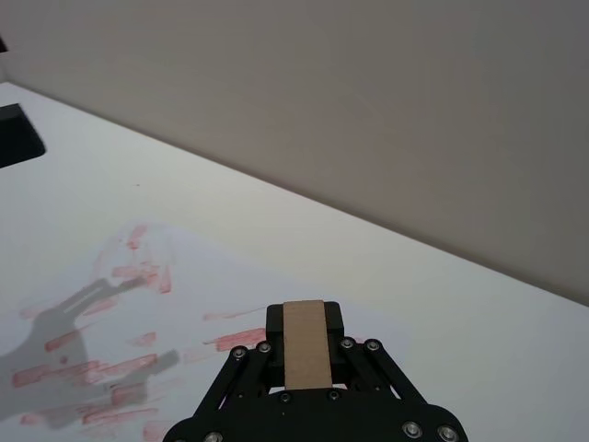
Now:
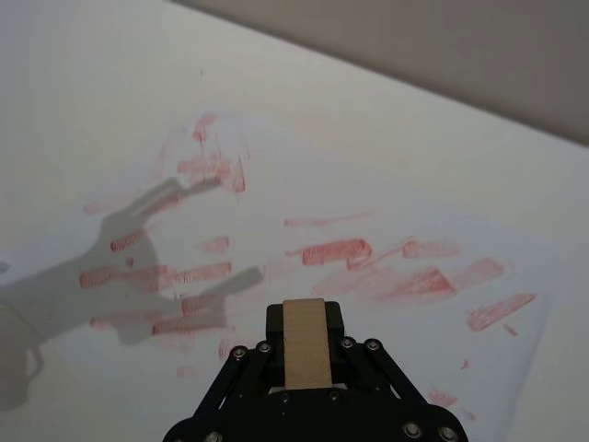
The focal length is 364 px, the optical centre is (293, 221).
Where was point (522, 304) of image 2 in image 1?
hidden
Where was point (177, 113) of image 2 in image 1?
[113, 225]
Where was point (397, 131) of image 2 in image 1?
[292, 239]
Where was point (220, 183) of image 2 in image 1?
[148, 285]
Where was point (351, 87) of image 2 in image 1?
[258, 204]
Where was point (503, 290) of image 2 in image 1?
hidden
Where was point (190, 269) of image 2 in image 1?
[120, 362]
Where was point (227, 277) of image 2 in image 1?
[153, 366]
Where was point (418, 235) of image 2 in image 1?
hidden
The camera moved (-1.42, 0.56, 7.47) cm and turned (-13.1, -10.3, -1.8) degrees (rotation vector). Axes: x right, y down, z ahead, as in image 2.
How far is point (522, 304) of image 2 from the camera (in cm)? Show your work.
In image 1: hidden, so can't triangulate
Depth ≈ 18.9 cm
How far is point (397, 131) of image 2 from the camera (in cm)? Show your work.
In image 1: (292, 239)
Lens distortion: small
Corrected for the turn = (292, 239) rotated by (13.1, 10.3, 1.8) degrees = (360, 155)
Disparity in x = 360 − 397 = -37 px
Pixels from centre = 360 − 293 = 67 px
Depth = (focal length × move right − pixels from centre × move ahead) / disparity = (364 × (-1.42) − 67 × 7.47) / (-37) = (-516.88 − 500.49) / (-37) = -1017.37 / (-37) = 27.5 cm
